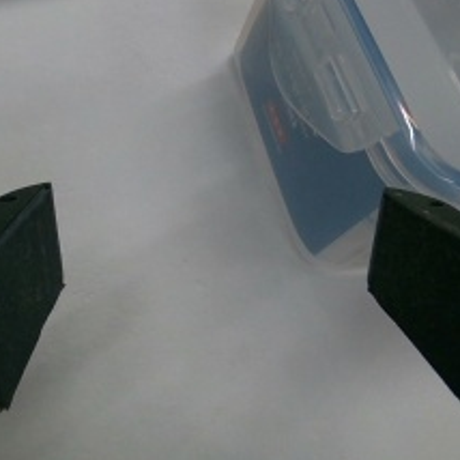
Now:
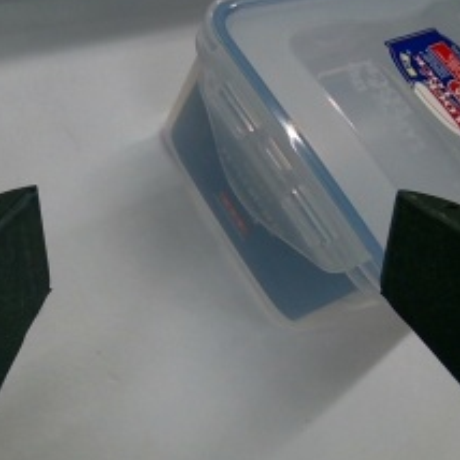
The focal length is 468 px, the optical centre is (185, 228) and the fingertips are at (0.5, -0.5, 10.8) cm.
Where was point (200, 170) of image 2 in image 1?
[255, 83]
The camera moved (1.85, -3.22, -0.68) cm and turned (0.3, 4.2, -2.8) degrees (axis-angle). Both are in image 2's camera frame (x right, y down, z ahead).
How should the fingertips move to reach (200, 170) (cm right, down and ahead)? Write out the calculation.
Match in image 1: (255, 83)
Lens distortion: small
Corrected for the turn = (255, 83) rotated by (-0.3, -4.2, 2.8) degrees = (227, 90)
Shift in y = 90 - 170 = -80 px
Pixels from centre = 90 - 228 = -138 px
Depth = (focal length · move down - pixels from centre · move ahead) / shift = (468 · (-3.22) - (-138) · (-0.68)) / (-80) = (-1506.96 - 93.84) / (-80) = -1600.8 / (-80) = 20.0 cm
Right of the camera = (x - centre x) · depth / focal length = (200 - 185) · 20.0 / 468 = 0.6 cm
Down from the camera = (y - centre y) · depth / focal length = (170 - 228) · 20.0 / 468 = -2.5 cm
Offset = (right, down, depth) - fingertips = (0.6, -2.5, 20.0) - (0.5, -0.5, 10.8) = (0.1, -2.0, 9.2) cm
Between the fingers? no
